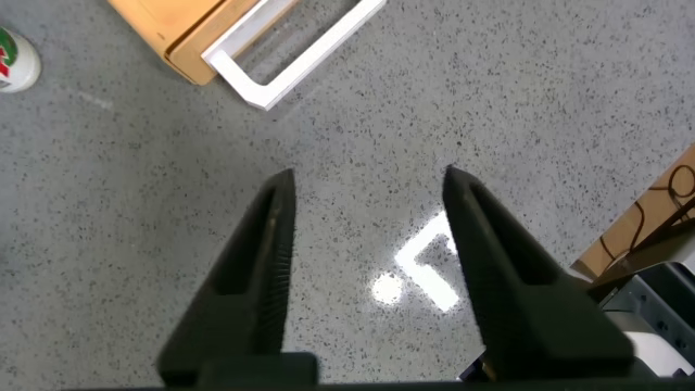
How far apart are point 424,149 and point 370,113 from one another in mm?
58

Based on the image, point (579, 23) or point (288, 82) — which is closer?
point (288, 82)

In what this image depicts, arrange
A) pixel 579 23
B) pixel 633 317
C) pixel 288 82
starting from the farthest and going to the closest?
1. pixel 633 317
2. pixel 579 23
3. pixel 288 82

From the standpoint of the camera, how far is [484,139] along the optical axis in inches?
12.64

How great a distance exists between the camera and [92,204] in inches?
11.93

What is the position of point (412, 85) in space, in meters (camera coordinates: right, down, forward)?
(0.064, -0.098, 0.317)

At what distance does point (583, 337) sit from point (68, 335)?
383mm

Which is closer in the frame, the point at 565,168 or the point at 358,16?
the point at 358,16

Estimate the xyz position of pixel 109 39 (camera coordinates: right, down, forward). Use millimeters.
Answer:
(-202, -134, 302)

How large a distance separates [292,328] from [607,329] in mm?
284

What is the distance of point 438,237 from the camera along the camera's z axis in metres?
0.320

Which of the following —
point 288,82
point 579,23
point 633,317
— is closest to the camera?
point 288,82

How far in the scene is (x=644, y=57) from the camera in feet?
1.078

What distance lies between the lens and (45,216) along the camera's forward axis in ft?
0.987

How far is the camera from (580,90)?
32.6 cm

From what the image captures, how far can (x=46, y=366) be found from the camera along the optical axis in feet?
0.990

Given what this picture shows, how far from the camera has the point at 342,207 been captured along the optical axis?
0.315 m

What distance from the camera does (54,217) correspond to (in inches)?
11.86

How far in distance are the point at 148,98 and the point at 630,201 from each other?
0.453 meters

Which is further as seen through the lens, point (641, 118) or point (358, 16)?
point (641, 118)

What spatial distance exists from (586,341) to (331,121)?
0.274 m

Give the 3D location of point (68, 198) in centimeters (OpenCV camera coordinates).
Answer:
(-23.6, 0.4, 30.2)

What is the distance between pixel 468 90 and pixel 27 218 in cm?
40.5
